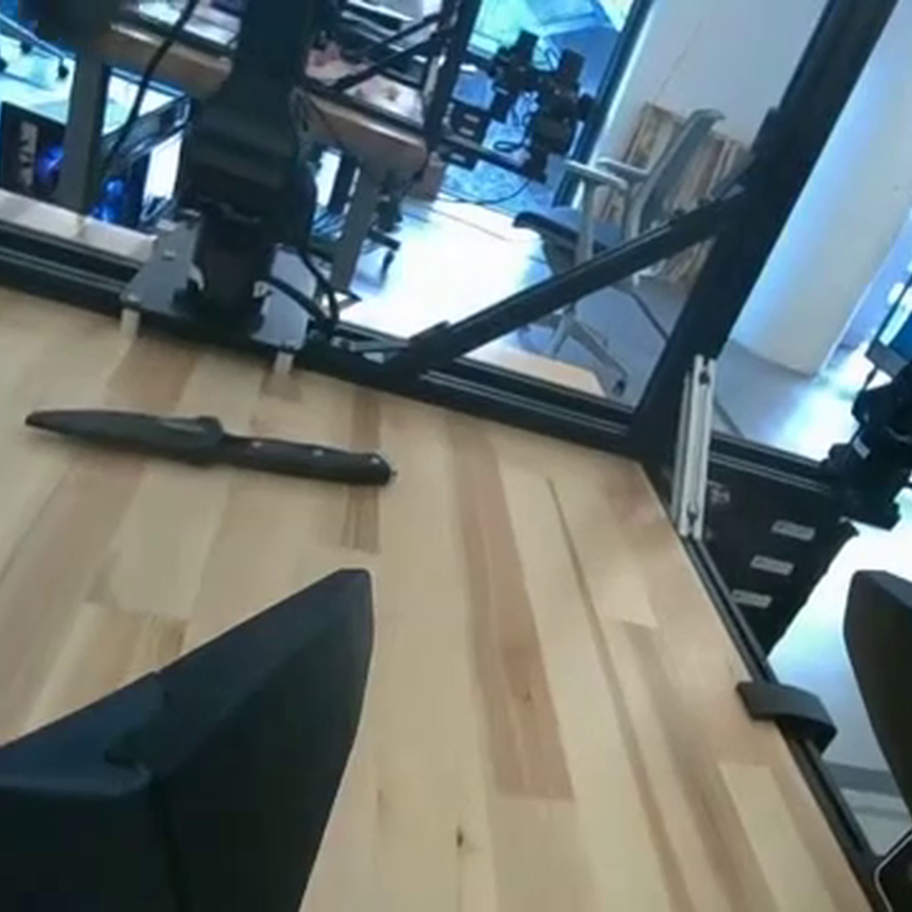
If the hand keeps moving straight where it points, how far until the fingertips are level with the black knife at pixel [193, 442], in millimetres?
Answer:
Approx. 349 mm.
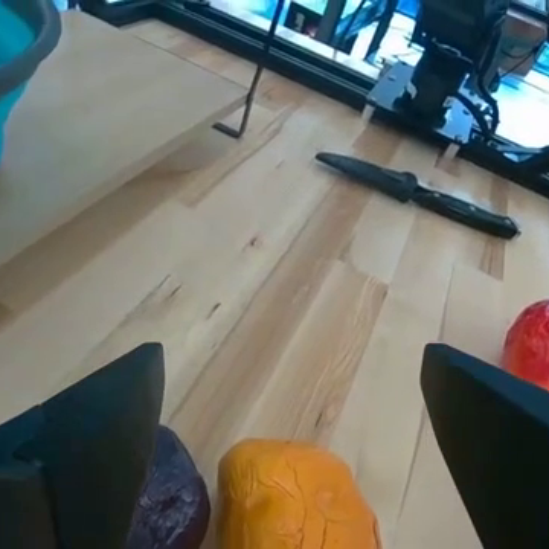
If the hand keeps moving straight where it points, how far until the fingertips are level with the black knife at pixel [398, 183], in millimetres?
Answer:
Approx. 372 mm.
